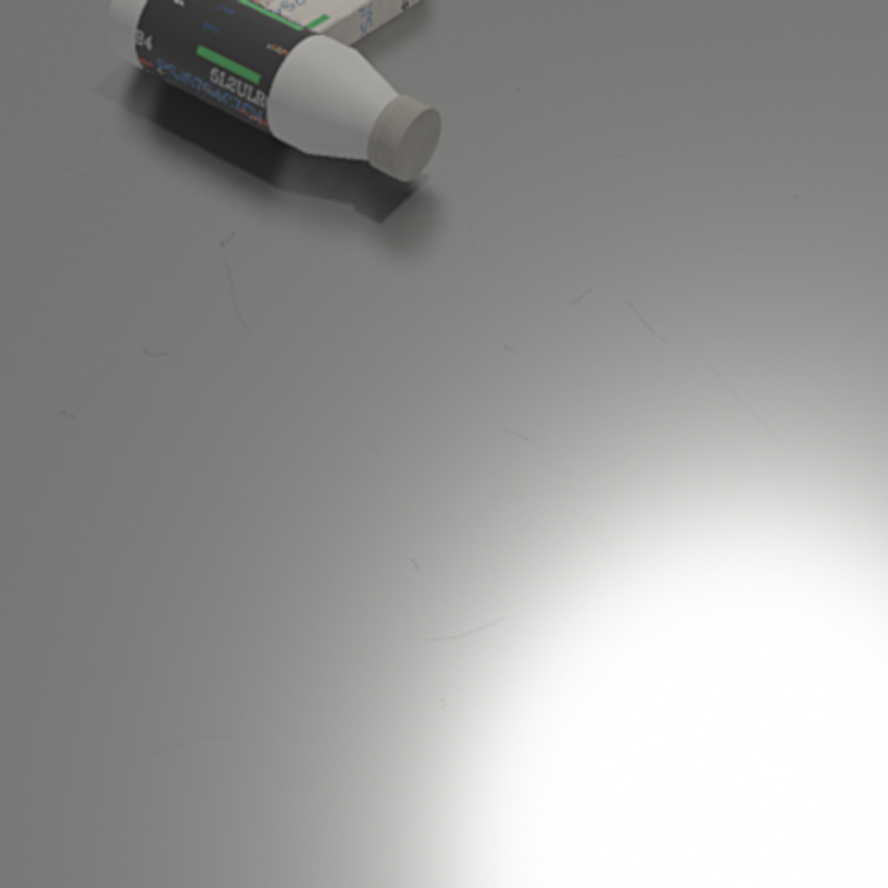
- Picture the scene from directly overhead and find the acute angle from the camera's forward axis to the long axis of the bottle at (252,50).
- 53°.
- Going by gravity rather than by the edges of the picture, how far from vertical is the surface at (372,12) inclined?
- 1°.
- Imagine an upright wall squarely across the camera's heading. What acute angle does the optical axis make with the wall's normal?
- 51°.
